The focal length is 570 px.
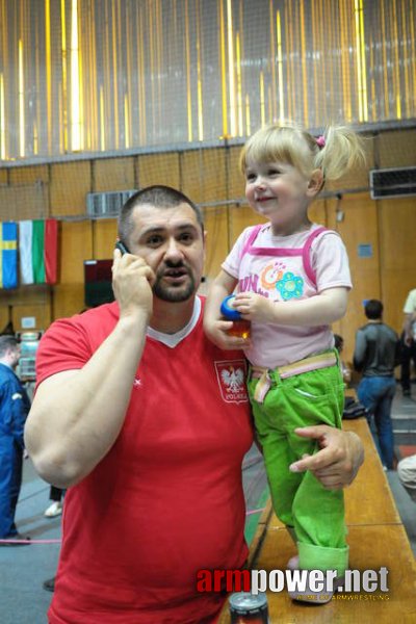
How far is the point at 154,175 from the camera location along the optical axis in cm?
1180

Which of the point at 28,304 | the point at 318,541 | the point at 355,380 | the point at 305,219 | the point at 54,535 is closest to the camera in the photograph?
the point at 318,541

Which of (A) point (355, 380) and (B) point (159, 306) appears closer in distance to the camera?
(B) point (159, 306)

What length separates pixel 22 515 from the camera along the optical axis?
5469mm

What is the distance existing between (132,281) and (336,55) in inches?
401

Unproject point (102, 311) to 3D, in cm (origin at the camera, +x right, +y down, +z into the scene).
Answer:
(-29, 0, 158)

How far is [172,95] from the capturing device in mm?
10828

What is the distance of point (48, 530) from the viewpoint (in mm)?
4918

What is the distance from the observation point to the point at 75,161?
12156 millimetres

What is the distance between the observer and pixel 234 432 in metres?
1.46

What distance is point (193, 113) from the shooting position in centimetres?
1098

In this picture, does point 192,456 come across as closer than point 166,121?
Yes

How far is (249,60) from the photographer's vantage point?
10406 mm

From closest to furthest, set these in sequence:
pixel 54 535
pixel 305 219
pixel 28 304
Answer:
1. pixel 305 219
2. pixel 54 535
3. pixel 28 304

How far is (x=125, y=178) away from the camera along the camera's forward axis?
471 inches

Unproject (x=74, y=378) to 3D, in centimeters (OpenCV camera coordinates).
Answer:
(-28, 14, 119)

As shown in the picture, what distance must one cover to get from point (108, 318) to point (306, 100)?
31.8ft

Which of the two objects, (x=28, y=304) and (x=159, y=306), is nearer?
(x=159, y=306)

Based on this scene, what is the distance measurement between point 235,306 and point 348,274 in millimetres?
299

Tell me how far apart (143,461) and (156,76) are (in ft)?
34.9

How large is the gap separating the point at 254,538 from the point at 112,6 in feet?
36.3

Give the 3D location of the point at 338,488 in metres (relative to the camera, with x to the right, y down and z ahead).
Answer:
(0.31, 0.42, 1.35)

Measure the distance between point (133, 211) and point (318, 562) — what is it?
990 millimetres
